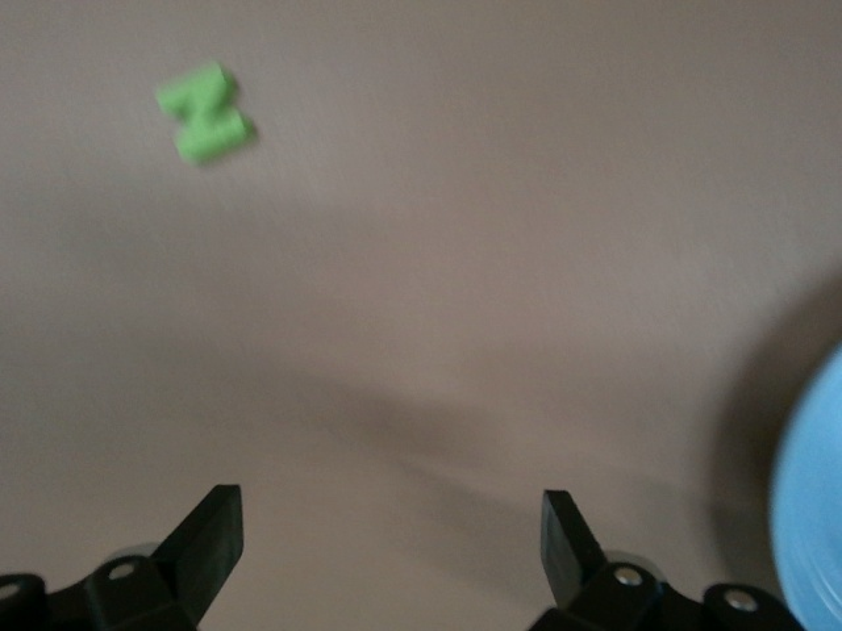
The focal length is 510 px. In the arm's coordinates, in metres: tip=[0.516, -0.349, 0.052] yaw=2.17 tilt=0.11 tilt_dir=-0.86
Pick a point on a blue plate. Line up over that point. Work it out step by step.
Blue plate: at (808, 467)
Spot straight below the gripper: (415, 451)
Offset right in the picture ≈ 0.151 m
Offset up in the picture ≈ 0.002 m
Picture right, in the arm's axes = (cos(yaw), sin(yaw)) = (cos(2.17), sin(2.17)) = (-0.564, 0.826)
Picture up, in the arm's axes = (-sin(yaw), cos(yaw)) = (-0.826, -0.564)
Move = offset right × picture right + offset up × picture up = 0.151 × (-0.564, 0.826) + 0.002 × (-0.826, -0.564) = (-0.087, 0.124) m
Target = tip + move = (0.516, -0.349) + (-0.087, 0.124) = (0.429, -0.225) m
Length of the move = √((-0.087)² + 0.124²) = 0.151 m
Lined up before moving (within 0.02 m)? 0.151 ≥ 0.02, so no
